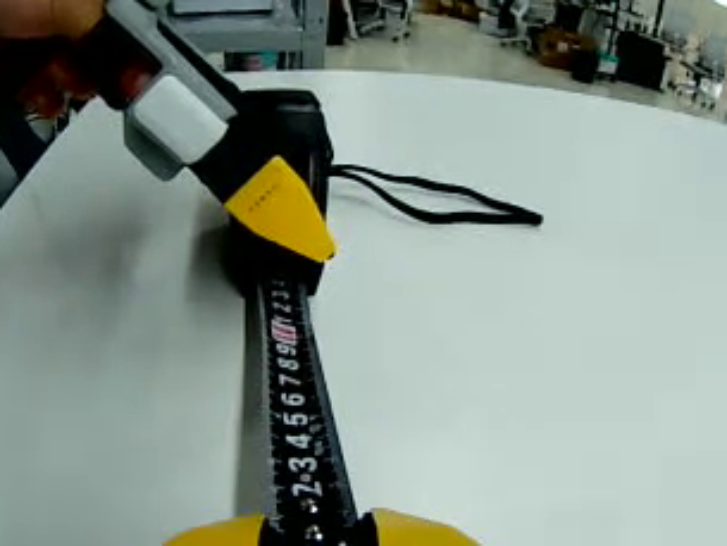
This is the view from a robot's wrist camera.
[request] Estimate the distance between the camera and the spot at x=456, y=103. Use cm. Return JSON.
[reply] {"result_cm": 50.2}
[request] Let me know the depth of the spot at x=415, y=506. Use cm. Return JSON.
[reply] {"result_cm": 15.7}
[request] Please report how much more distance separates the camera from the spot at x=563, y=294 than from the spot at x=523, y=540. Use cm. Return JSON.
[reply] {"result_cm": 11.1}
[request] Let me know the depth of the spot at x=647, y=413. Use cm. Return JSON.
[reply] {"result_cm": 19.6}
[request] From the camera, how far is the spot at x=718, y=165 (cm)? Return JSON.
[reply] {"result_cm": 50.5}
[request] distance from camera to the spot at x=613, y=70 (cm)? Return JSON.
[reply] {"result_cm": 411.2}
